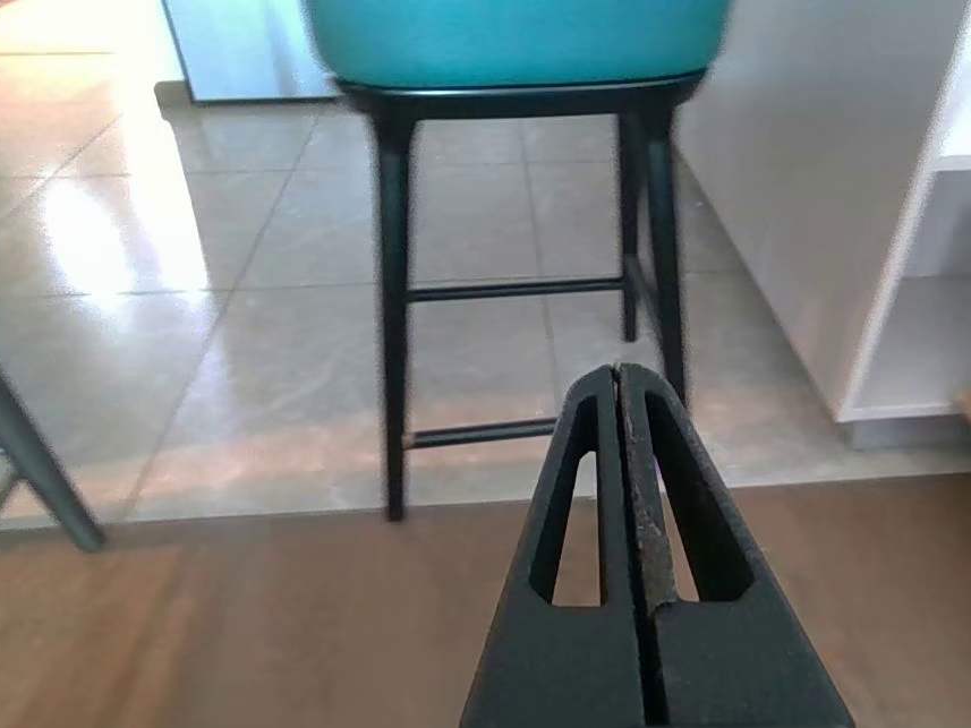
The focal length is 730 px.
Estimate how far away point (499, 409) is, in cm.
117.0
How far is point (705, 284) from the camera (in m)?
1.466
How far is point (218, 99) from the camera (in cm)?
226.4
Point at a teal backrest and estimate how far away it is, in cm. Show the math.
Position in the image: (395, 43)
Endpoints: (316, 44), (718, 44)
Size in pixels = 718 - 316 = 402 px
Real size ~ 36.0 cm
Distance = focal length * real size / size in pixels = 730 * 36.0 / 402 = 65.4 cm
